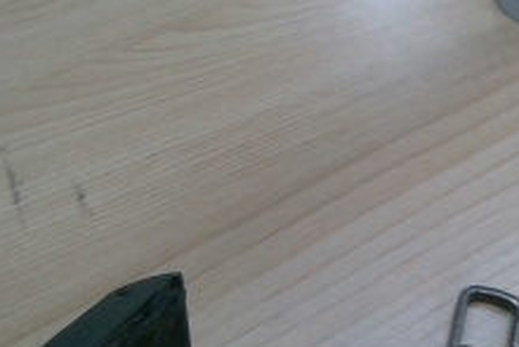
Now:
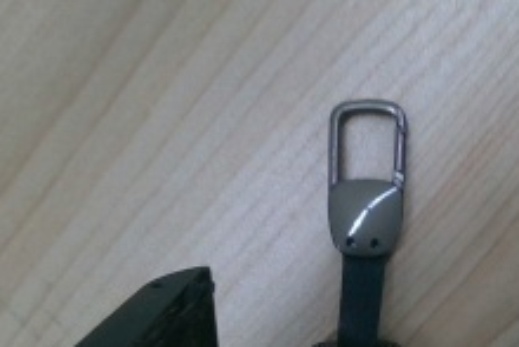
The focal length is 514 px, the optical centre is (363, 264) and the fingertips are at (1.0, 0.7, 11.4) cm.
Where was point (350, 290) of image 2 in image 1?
out of view
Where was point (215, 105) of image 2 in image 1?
[358, 262]
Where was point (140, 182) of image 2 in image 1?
[266, 304]
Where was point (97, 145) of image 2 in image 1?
[241, 264]
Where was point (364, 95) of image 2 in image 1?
[491, 286]
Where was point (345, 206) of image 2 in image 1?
out of view
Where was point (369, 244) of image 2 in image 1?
out of view
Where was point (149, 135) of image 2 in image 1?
[291, 269]
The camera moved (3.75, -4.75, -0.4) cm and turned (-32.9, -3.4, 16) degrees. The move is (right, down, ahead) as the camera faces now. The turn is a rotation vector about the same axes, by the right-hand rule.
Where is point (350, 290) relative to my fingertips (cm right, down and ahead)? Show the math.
In image 1: out of view, so can't triangulate
Estimated depth ≈ 14.2 cm
Right of the camera = (x − centre x) × depth ÷ focal length = (350 − 363) × 14.2 ÷ 514 = -0.4 cm
Down from the camera = (y − centre y) × depth ÷ focal length = (290 − 264) × 14.2 ÷ 514 = 0.7 cm
From the fingertips = (right, down, depth) − fingertips = (-0.4, 0.7, 14.2) − (1.0, 0.7, 11.4) = (-1.4, 0.0, 2.8) cm
Between the fingers? no
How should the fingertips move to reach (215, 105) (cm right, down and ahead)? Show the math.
In image 1: (358, 262)
Lens distortion: small
Without the rotation = (358, 262) rotated by (32.9, 3.4, -16) degrees = (343, -70)
Disparity in y = -70 − 105 = -175 px
Pixels from centre = -70 − 264 = -334 px
Depth = (focal length × move down − pixels from centre × move ahead) ÷ disparity = (514 × (-4.75) − (-334) × (-0.4)) ÷ (-175) = (-2441.5 − 133.6) ÷ (-175) = -2575.1 ÷ (-175) = 14.7 cm
Right of the camera = (x − centre x) × depth ÷ focal length = (215 − 363) × 14.7 ÷ 514 = -4.2 cm
Down from the camera = (y − centre y) × depth ÷ focal length = (105 − 264) × 14.7 ÷ 514 = -4.5 cm
From the fingertips = (right, down, depth) − fingertips = (-4.2, -4.5, 14.7) − (1.0, 0.7, 11.4) = (-5.2, -5.2, 3.3) cm
Between the fingers? no
